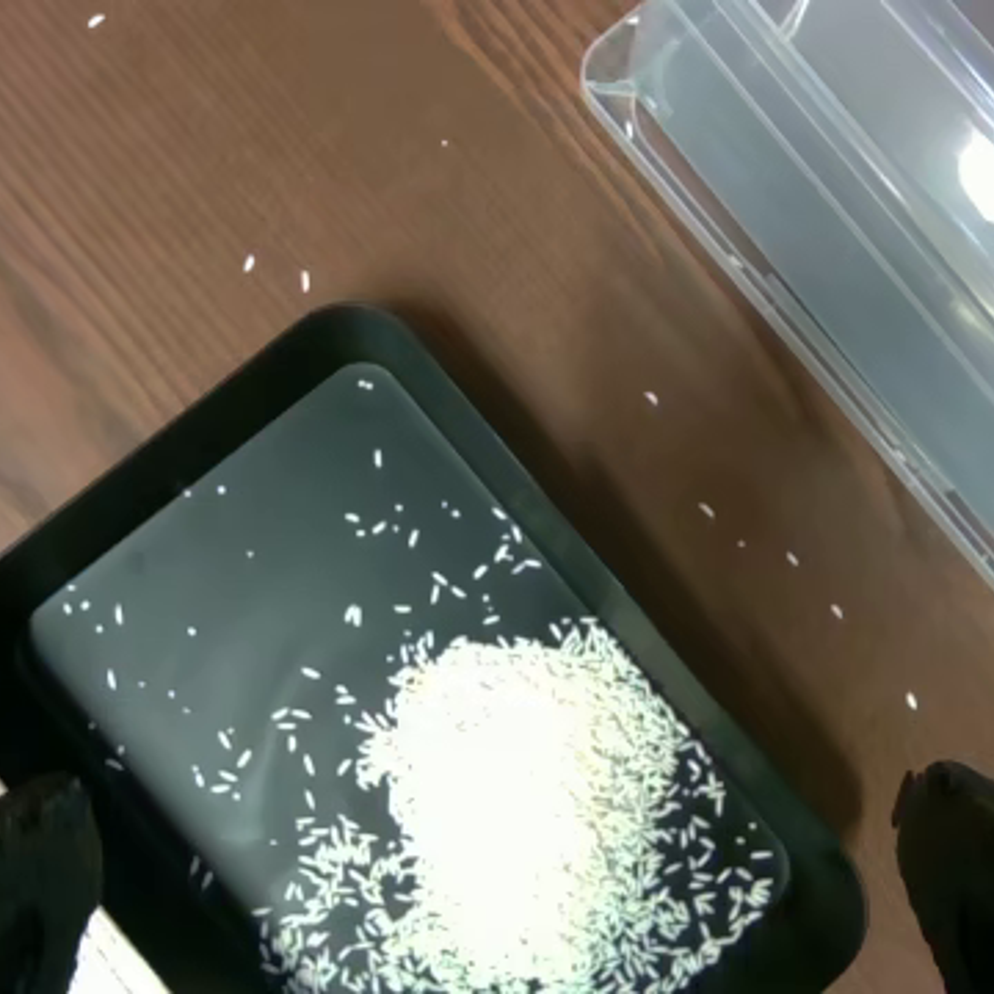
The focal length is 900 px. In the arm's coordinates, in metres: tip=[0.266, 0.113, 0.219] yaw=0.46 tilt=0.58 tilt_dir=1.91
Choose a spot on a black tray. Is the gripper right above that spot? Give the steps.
Black tray: pixel (183, 528)
Spot straight below the gripper: (438, 665)
Offset right in the picture ≈ -0.093 m
Offset up in the picture ≈ 0.047 m
Picture right, in the arm's axes = (cos(yaw), sin(yaw)) = (cos(0.46), sin(0.46)) = (0.896, 0.444)
Picture up, in the arm's axes = (-sin(yaw), cos(yaw)) = (-0.444, 0.896)
Move = offset right × picture right + offset up × picture up = -0.093 × (0.896, 0.444) + 0.047 × (-0.444, 0.896) = (-0.104, 0.001) m
Target = tip + move = (0.266, 0.113) + (-0.104, 0.001) = (0.162, 0.114) m
Length of the move = √((-0.104)² + 0.001²) = 0.104 m
Lined up (within 0.02 m)? 0.104 ≥ 0.02, so no
